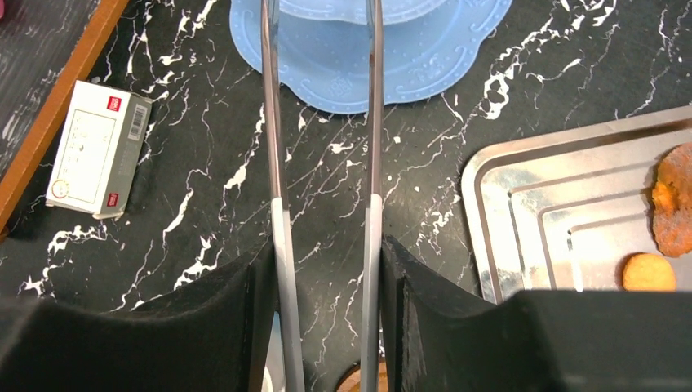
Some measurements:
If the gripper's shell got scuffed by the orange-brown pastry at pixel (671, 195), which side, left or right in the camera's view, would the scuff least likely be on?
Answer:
left
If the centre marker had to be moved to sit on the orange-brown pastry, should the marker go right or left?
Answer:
right
